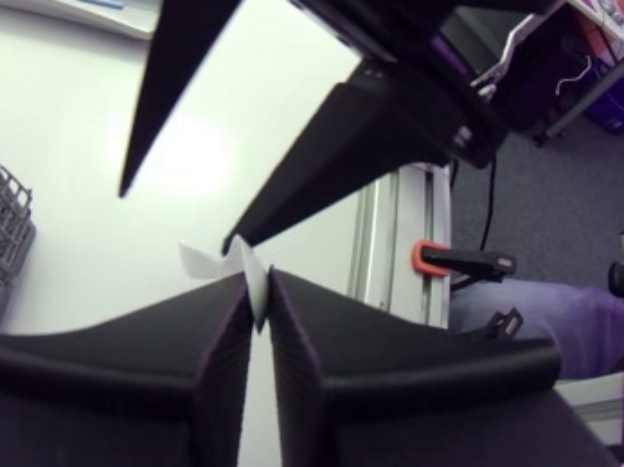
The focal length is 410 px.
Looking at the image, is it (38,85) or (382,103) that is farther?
(38,85)

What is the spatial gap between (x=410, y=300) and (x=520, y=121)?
5.720 feet

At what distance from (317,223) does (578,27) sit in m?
1.652

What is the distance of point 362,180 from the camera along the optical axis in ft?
0.411

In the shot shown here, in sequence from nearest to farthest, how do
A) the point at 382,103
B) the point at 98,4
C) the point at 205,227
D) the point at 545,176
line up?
the point at 382,103, the point at 205,227, the point at 98,4, the point at 545,176

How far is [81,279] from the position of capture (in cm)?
28.8

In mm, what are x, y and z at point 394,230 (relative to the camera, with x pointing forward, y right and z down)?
(360, 74, -1)

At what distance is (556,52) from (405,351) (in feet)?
5.530

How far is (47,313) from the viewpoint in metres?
0.268

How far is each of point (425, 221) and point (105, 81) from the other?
346 mm

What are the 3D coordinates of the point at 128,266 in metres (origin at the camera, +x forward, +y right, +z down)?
(0.305, -0.146, 0.030)

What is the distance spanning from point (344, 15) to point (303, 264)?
268 millimetres

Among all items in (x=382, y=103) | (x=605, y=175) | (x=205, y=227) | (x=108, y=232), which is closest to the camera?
(x=382, y=103)

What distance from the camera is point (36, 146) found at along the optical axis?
0.305 metres

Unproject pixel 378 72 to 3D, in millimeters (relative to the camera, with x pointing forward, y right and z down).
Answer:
(124, 23, -52)

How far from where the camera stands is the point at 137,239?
315 mm

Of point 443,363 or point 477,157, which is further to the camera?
point 477,157

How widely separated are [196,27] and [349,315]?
0.078m

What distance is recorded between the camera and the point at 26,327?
257 mm

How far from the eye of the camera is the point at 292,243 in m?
0.363

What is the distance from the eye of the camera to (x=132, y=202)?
324 mm

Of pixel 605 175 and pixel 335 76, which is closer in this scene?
pixel 335 76

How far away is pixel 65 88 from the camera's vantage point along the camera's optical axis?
333mm
